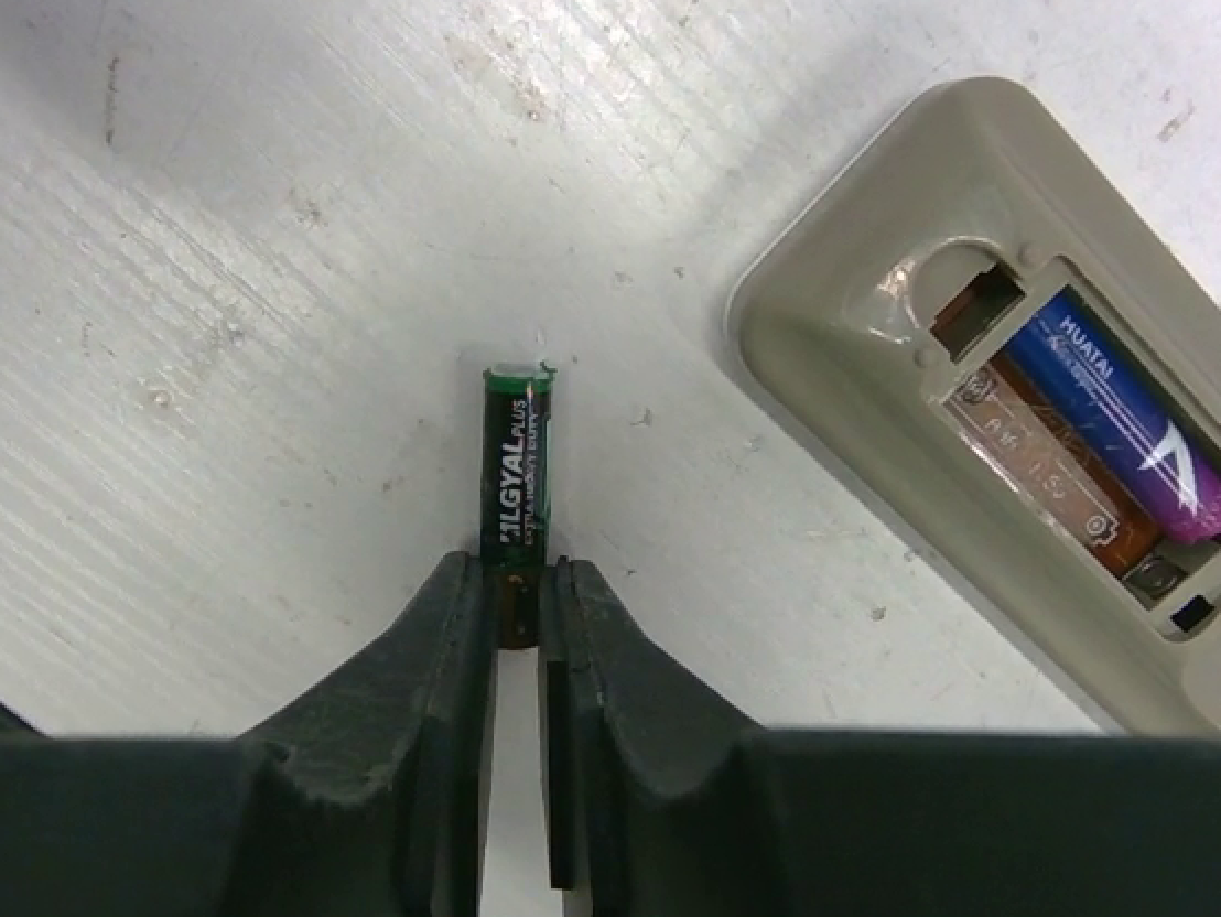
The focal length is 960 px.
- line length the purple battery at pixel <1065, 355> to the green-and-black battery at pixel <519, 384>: 3in
